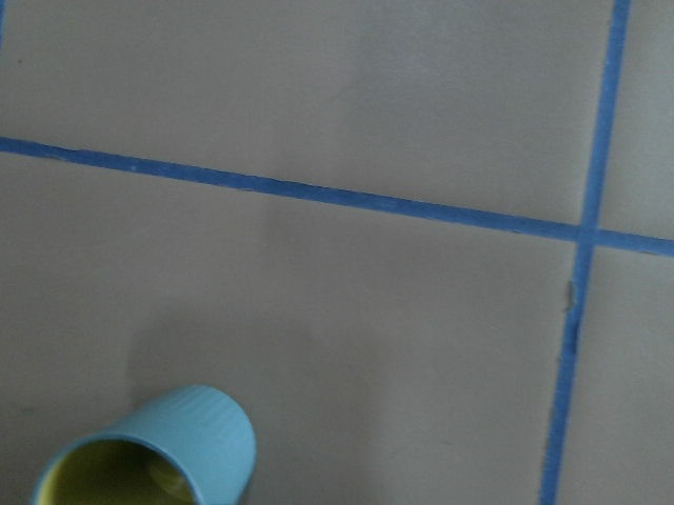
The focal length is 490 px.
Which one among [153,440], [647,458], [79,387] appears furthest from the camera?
[79,387]

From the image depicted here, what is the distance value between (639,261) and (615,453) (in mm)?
117

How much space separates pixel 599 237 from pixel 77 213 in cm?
33.2

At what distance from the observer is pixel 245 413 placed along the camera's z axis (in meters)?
0.31

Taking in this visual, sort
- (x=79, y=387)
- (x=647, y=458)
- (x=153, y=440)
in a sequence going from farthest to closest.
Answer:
(x=79, y=387) → (x=647, y=458) → (x=153, y=440)

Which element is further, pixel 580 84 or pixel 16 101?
pixel 16 101

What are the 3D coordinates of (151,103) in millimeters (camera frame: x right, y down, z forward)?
(-123, -97, 320)

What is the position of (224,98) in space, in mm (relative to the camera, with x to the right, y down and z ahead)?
(-74, -99, 316)

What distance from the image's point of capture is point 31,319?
323mm

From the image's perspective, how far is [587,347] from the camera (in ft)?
0.96

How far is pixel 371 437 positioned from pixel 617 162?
22.6 centimetres

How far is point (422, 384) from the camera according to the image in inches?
11.84

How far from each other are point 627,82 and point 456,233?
0.14 metres

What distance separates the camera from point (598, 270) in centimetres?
29.4

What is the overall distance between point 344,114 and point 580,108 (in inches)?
5.68

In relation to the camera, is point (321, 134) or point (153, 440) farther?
point (321, 134)

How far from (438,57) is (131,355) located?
0.899ft

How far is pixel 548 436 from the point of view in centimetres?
29.4

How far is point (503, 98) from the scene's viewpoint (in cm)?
30.1

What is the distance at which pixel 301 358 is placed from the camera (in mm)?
308

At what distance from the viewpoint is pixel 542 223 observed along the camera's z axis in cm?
29.7

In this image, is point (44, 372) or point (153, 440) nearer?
point (153, 440)

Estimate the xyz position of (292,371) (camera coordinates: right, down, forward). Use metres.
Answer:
(-0.029, 0.077, 0.308)
